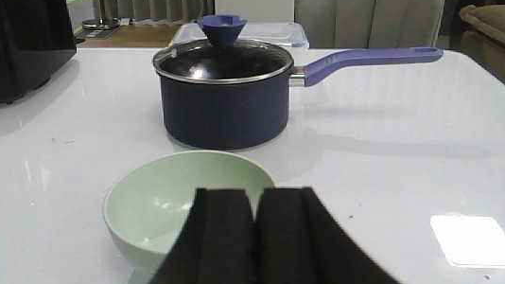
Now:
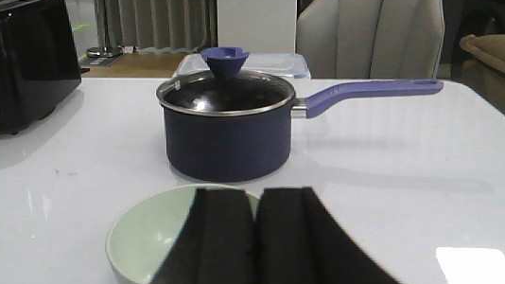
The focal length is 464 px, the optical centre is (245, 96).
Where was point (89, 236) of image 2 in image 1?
[87, 202]
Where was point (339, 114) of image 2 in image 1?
[337, 82]
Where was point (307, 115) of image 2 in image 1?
[306, 84]
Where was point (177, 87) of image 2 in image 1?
[173, 56]
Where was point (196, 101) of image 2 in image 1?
[192, 69]
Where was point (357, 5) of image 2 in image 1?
out of view
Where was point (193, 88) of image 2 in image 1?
[190, 56]
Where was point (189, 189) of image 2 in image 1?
[186, 156]
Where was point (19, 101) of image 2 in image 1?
[14, 70]
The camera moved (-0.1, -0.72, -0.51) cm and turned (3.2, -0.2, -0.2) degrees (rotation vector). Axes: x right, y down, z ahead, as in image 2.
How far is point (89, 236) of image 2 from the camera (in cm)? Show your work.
Same point in image 1: (87, 202)
Lens distortion: small
With the camera's turn undone = (87, 202) rotated by (-3.2, 0.2, 0.2) degrees = (86, 229)
Disparity in y = 229 - 236 = -7 px, too small to triangulate
Depth by eye: about 45.5 cm
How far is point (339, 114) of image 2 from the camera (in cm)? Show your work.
Same point in image 1: (337, 82)
Lens distortion: small
With the camera's turn undone = (337, 82) rotated by (-3.2, 0.2, 0.2) degrees = (339, 108)
Disparity in y = 108 - 114 = -6 px, too small to triangulate
Depth by eye: about 75.6 cm
